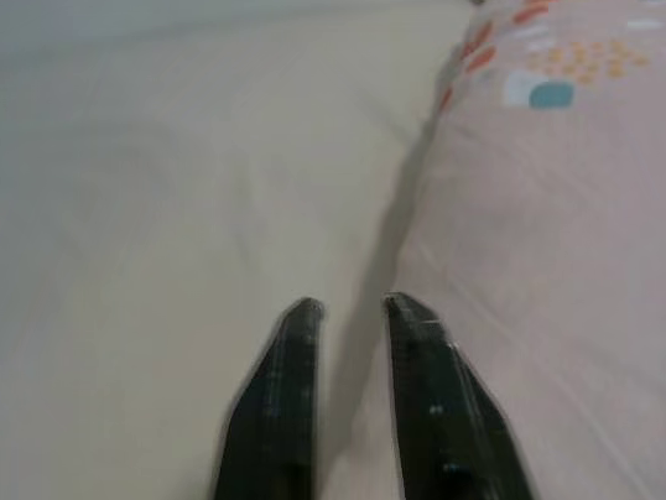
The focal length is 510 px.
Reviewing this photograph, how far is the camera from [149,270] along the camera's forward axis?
388mm

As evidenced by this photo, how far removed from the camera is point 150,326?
13.66 inches

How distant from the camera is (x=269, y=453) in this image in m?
0.07

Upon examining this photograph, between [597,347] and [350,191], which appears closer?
[597,347]

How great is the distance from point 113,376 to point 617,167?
0.32 metres

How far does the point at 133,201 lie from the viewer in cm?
46.2

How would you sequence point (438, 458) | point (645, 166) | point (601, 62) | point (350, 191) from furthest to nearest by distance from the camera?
point (350, 191) > point (601, 62) > point (645, 166) > point (438, 458)

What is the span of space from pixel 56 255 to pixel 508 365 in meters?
0.38

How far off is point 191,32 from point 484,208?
731 mm

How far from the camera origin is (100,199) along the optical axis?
471 millimetres

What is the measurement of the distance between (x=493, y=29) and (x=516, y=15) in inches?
0.84

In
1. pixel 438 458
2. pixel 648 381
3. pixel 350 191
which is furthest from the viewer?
pixel 350 191

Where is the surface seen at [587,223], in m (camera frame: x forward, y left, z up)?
(0.248, -0.122, 0.013)

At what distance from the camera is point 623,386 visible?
0.18 meters

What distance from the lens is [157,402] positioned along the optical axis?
0.986ft

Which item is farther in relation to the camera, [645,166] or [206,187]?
[206,187]

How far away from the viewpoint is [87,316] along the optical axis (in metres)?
0.36

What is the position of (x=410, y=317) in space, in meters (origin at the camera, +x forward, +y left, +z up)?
(0.091, -0.014, -0.012)

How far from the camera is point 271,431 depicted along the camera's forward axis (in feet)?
0.23

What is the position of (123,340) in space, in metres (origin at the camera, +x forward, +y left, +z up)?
(0.340, 0.144, -0.062)

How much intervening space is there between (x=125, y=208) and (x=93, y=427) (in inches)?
8.66

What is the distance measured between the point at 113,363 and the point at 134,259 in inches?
3.97

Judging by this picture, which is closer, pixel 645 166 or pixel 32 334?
pixel 645 166
